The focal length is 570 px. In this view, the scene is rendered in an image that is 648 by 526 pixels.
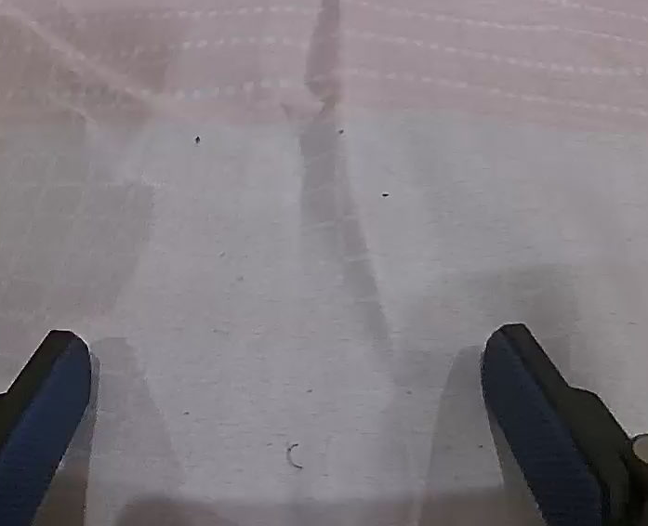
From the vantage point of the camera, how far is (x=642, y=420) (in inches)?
4.42

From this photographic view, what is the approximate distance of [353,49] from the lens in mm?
169

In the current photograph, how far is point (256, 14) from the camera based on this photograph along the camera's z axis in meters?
0.18

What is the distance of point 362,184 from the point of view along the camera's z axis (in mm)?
142

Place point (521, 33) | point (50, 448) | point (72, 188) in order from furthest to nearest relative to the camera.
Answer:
1. point (521, 33)
2. point (72, 188)
3. point (50, 448)

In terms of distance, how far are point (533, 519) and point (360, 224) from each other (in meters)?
0.08

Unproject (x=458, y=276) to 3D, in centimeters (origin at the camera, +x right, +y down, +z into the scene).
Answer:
(3.1, 0.4, 13.0)

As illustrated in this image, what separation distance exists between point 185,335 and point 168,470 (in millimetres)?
30

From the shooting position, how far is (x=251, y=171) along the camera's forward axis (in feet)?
0.48

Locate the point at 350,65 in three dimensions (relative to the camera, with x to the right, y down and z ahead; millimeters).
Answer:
(8, -59, 165)

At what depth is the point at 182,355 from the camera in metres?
0.12

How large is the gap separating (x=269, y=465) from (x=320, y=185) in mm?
69

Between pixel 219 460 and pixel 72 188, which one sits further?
pixel 72 188

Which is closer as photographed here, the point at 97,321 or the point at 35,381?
the point at 35,381

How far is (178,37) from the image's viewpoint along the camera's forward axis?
0.17m

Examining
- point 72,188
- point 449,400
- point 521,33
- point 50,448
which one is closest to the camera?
point 50,448

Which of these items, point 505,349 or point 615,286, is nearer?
point 505,349

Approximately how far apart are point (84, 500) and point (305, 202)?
0.284ft

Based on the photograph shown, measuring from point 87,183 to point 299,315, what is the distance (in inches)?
2.70

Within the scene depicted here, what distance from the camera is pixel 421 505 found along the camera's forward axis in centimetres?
10.5

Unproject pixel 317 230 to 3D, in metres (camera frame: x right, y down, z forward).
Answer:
(-0.002, -0.008, 0.136)

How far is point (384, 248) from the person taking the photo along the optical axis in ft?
0.44

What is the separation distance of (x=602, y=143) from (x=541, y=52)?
0.136ft
